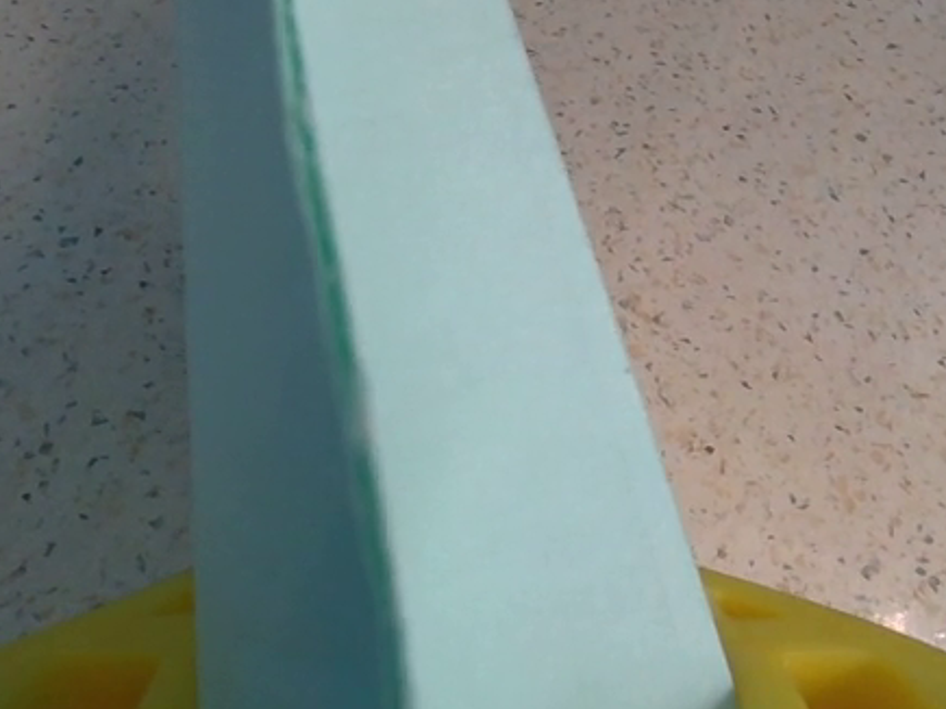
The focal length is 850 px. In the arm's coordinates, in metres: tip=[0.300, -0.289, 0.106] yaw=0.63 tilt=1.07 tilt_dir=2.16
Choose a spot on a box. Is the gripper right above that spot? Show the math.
Box: pixel (412, 327)
Spot straight below the gripper: (468, 614)
Gap right in the picture ≈ -0.007 m
Gap up in the picture ≈ 0.015 m
Picture right, in the arm's axes = (cos(yaw), sin(yaw)) = (cos(0.63), sin(0.63)) = (0.808, 0.589)
Picture up, in the arm's axes = (-sin(yaw), cos(yaw)) = (-0.589, 0.808)
Move = gap right × picture right + gap up × picture up = -0.007 × (0.808, 0.589) + 0.015 × (-0.589, 0.808) = (-0.014, 0.008) m
New position = tip + move = (0.300, -0.289) + (-0.014, 0.008) = (0.286, -0.281) m
Length of the move = √((-0.014)² + 0.008²) = 0.016 m
Lined up (within 0.02 m)? 0.016 < 0.02, so yes
